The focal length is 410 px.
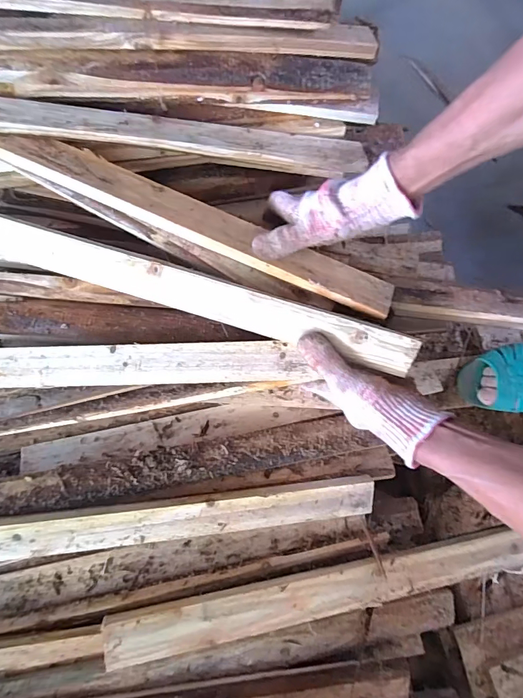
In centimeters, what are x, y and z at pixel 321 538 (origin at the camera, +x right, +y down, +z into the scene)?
(6.6, 21.1, 46.8)

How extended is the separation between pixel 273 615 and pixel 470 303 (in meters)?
0.370

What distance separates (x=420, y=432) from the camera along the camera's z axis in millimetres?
358

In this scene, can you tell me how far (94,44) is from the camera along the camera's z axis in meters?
0.415

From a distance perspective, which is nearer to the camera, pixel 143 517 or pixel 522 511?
pixel 522 511

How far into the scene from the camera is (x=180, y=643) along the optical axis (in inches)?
15.37

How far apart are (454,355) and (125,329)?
0.473m

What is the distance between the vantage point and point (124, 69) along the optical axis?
16.70 inches

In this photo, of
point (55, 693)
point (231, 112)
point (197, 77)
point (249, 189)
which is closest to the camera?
point (55, 693)

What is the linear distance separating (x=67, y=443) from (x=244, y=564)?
236 millimetres

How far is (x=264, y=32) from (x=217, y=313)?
12.11 inches

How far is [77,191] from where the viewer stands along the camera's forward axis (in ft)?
1.342

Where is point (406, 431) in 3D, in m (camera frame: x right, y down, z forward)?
(0.125, 0.071, 0.364)

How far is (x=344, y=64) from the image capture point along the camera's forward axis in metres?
0.456

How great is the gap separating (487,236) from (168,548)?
1230mm

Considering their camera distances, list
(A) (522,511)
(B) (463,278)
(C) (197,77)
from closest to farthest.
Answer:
(A) (522,511), (C) (197,77), (B) (463,278)

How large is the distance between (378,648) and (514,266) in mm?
1115

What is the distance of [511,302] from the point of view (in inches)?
16.86

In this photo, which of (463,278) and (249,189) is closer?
(249,189)

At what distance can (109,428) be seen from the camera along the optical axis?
1.556 feet

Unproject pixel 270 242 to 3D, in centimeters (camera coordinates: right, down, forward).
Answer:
(0.8, -10.0, 38.8)

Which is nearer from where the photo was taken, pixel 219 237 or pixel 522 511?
pixel 522 511

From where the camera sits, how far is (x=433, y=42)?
1.526 metres
